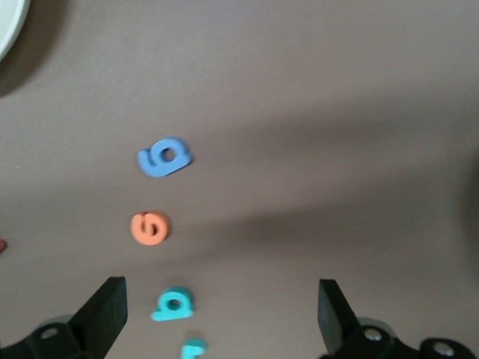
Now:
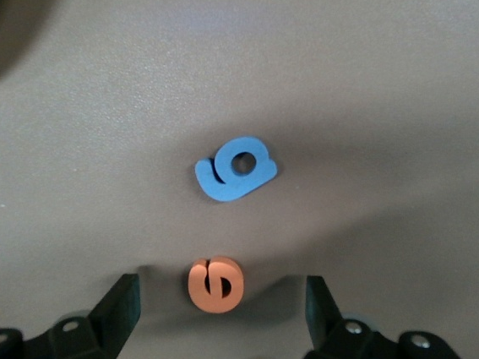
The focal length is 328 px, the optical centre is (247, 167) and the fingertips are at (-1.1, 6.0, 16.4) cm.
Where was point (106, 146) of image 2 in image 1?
[84, 135]
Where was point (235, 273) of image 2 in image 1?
[161, 221]
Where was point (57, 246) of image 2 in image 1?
[52, 194]
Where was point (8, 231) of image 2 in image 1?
[20, 182]
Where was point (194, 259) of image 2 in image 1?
[137, 211]
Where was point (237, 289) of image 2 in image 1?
[162, 231]
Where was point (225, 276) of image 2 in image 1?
[154, 223]
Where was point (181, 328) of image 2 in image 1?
[125, 252]
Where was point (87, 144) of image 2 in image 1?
[72, 133]
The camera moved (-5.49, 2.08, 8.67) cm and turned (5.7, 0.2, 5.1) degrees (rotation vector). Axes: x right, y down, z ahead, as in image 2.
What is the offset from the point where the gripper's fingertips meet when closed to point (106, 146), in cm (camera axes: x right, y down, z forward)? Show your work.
In image 1: (84, 135)
Lens distortion: small
With the camera's turn undone = (84, 135) rotated by (-5.7, -0.2, -5.1) degrees = (82, 182)
Shift in y = 182 - 146 = 36 px
Pixels from centre = 182 - 167 = 15 px
Depth = (focal length * move down - pixels from centre * move ahead) / shift = (328 * 2.08 - 15 * 8.67) / 36 = (682.24 - 130.05) / 36 = 552.19 / 36 = 15.3 cm
Right of the camera = (x - centre x) * depth / focal length = (106 - 247) * 15.3 / 328 = -6.6 cm
Down from the camera = (y - centre y) * depth / focal length = (146 - 167) * 15.3 / 328 = -1.0 cm
Offset = (right, down, depth) - fingertips = (-6.6, -1.0, 15.3) - (-1.1, 6.0, 16.4) = (-5.5, -7.0, -1.1) cm
Between the fingers? no
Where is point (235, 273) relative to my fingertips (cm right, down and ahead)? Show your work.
In image 1: (161, 221)
Lens distortion: small
With the camera's turn undone = (161, 221) rotated by (-5.7, -0.2, -5.1) degrees = (165, 263)
Shift in x = 165 - 235 = -70 px
Pixels from centre = 165 - 247 = -82 px
Depth = (focal length * move right - pixels from centre * move ahead) / shift = (328 * (-5.49) - (-82) * 8.67) / (-70) = (-1800.72 - (-710.94)) / (-70) = -1089.78 / (-70) = 15.6 cm
Right of the camera = (x - centre x) * depth / focal length = (235 - 247) * 15.6 / 328 = -0.6 cm
Down from the camera = (y - centre y) * depth / focal length = (273 - 167) * 15.6 / 328 = 5.0 cm
Offset = (right, down, depth) - fingertips = (-0.6, 5.0, 15.6) - (-1.1, 6.0, 16.4) = (0.5, -1.0, -0.8) cm
Between the fingers? maybe
